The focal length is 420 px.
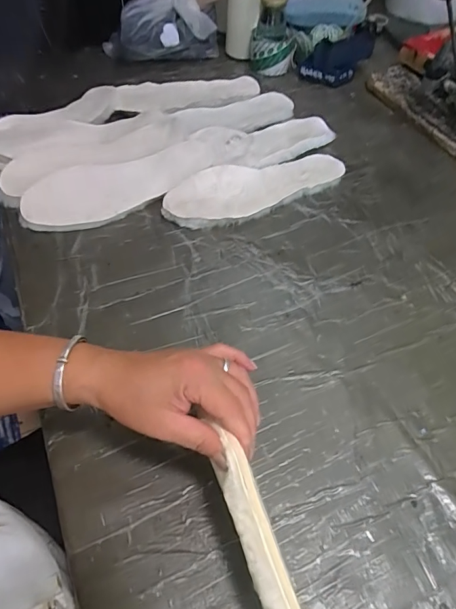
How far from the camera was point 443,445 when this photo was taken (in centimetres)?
39.5

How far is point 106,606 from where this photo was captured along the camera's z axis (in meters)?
0.32

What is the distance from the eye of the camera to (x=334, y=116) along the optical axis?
73.6cm

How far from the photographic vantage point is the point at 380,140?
0.70m

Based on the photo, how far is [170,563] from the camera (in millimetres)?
336

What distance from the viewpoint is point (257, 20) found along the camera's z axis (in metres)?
0.78

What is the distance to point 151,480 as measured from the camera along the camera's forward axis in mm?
373

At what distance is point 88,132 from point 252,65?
361 mm

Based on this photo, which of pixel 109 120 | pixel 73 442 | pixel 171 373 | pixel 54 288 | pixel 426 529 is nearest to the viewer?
pixel 171 373

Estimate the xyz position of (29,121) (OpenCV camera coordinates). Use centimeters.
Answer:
(-30.7, -28.4, 64.8)

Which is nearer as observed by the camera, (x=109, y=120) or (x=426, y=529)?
(x=426, y=529)

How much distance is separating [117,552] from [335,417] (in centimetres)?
22.7

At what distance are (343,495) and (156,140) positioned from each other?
0.52m

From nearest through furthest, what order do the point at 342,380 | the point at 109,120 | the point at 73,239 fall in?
the point at 342,380, the point at 73,239, the point at 109,120

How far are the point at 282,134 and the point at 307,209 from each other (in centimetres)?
16.4

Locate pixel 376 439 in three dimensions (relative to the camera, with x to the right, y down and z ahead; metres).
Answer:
(0.142, 0.129, 0.399)

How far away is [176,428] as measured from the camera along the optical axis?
0.982ft

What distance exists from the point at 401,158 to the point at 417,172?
43mm

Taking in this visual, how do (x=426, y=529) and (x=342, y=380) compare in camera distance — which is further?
(x=342, y=380)

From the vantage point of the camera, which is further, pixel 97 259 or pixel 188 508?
pixel 97 259

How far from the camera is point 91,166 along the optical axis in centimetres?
57.7

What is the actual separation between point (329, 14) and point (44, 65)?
1.795ft

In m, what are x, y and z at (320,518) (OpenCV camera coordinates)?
(0.079, 0.183, 0.357)
